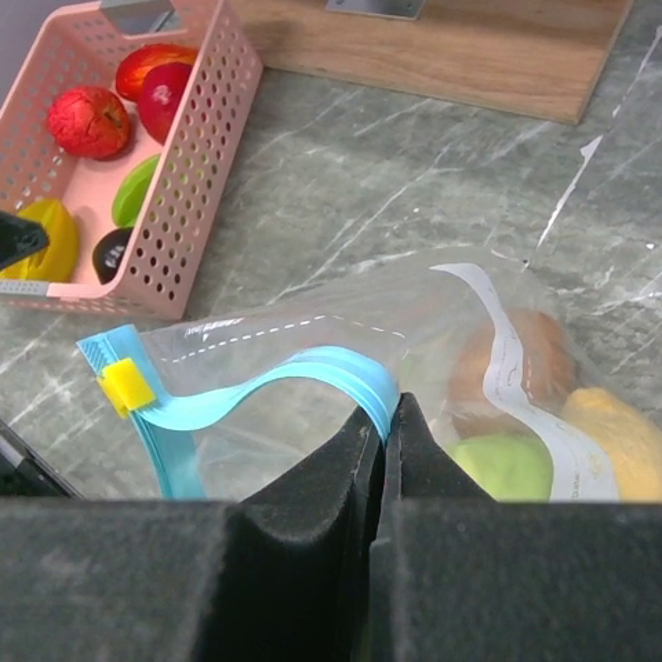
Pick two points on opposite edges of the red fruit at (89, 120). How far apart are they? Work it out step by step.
True size ≈ 6.4 cm
Endpoints: (89, 86), (89, 156)
Size in the image = 156 - 86 = 70 px
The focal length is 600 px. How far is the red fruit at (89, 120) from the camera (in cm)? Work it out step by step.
Distance from the camera = focal length · true size / size in the image = 600 · 6.4 / 70 = 54.9 cm
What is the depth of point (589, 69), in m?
0.45
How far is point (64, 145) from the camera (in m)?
0.56
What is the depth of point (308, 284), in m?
0.47
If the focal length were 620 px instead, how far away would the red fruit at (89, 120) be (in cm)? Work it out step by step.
Distance from the camera = focal length · true size / size in the image = 620 · 6.4 / 70 = 56.7 cm
